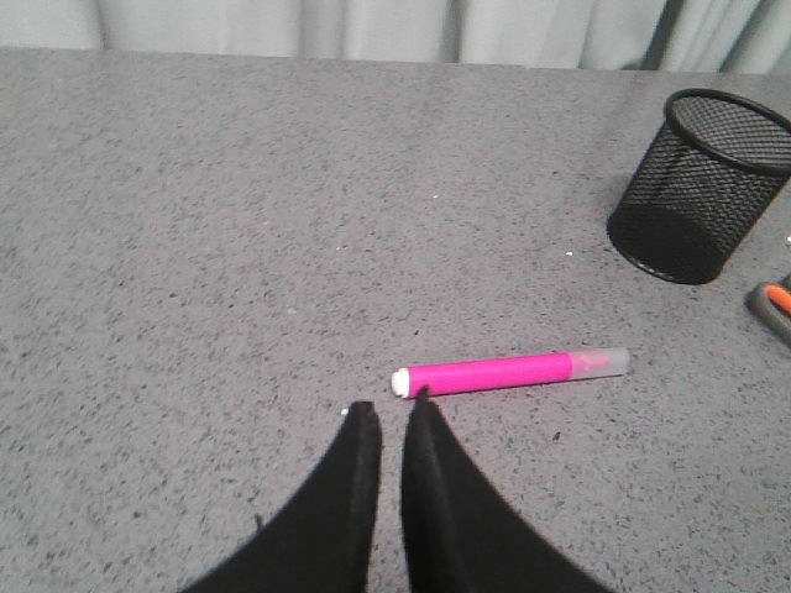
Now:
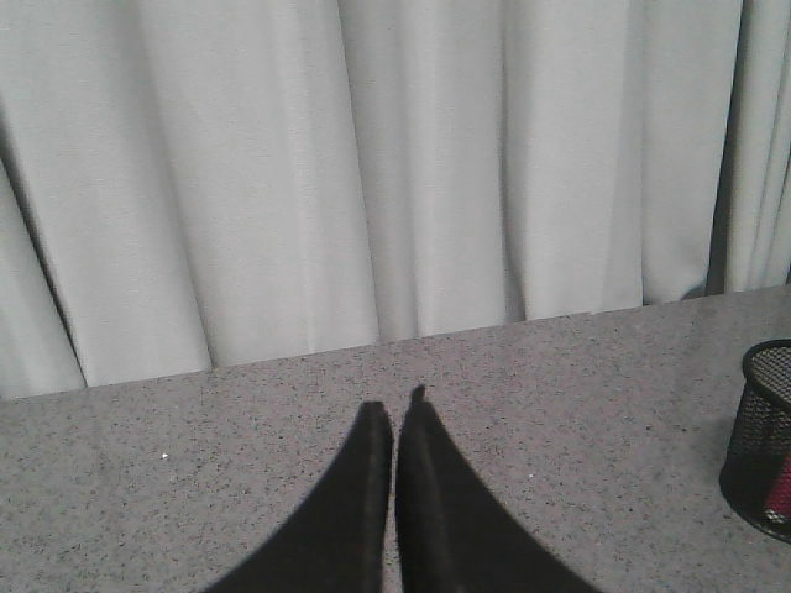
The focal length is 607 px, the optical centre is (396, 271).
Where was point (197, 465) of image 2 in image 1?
[82, 138]
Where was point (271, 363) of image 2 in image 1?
[173, 56]
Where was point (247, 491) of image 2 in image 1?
[138, 169]
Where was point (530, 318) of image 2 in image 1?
[463, 61]
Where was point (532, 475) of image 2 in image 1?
[436, 196]
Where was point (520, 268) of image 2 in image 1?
[464, 0]
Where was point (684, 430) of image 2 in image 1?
[587, 178]
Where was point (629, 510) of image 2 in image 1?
[520, 235]
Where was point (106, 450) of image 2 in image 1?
out of view
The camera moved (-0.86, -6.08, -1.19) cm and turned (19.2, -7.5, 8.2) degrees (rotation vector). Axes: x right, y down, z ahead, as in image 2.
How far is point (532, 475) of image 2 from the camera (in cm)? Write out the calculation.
Same point in image 1: (436, 196)
Lens distortion: small
Corrected for the turn = (436, 196) rotated by (-19.2, 7.5, -8.2) degrees = (522, 391)
Shift in y = 391 - 475 = -84 px
Pixels from centre = 391 - 271 = 120 px
Depth = (focal length * move down - pixels from centre * move ahead) / shift = (607 * (-6.08) - 120 * (-1.19)) / (-84) = (-3690.56 - (-142.8)) / (-84) = -3547.76 / (-84) = 42.2 cm
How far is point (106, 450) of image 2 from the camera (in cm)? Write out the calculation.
Same point in image 1: out of view, so can't triangulate
Depth by eye ≈ 46.7 cm
